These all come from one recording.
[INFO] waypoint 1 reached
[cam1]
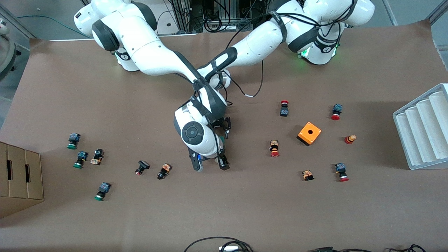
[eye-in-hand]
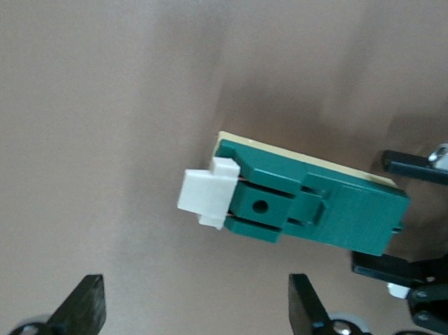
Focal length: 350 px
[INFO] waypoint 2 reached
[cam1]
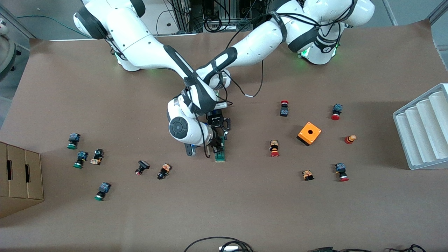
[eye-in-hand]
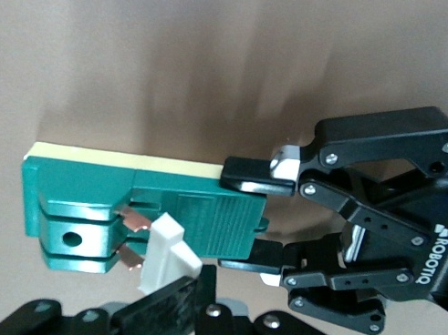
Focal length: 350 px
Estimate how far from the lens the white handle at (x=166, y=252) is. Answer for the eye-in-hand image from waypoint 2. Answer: 151 mm
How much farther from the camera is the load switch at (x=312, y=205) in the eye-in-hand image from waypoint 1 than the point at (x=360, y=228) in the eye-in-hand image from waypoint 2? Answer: 28 mm
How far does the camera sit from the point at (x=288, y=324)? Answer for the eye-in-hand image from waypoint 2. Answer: 109 mm
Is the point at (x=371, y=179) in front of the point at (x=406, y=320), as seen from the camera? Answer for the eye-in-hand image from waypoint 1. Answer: yes
